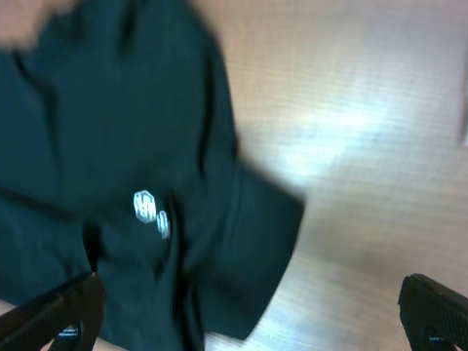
- axial distance tip to the black fabric at (89, 118): 251mm.
- the black fabric at (89, 118) horizontal offset from tool tip: Left: 172mm.
